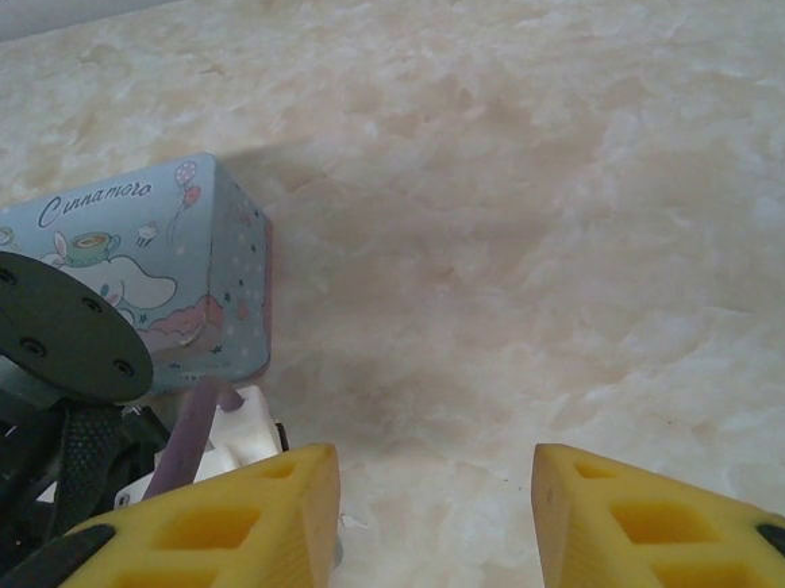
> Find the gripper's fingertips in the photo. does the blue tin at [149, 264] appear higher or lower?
Higher
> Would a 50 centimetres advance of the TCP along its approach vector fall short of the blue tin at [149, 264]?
No
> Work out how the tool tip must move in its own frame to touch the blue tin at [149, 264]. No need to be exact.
16 centimetres to the left, then 6 centimetres down, then 20 centimetres forward
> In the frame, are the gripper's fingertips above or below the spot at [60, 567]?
Above
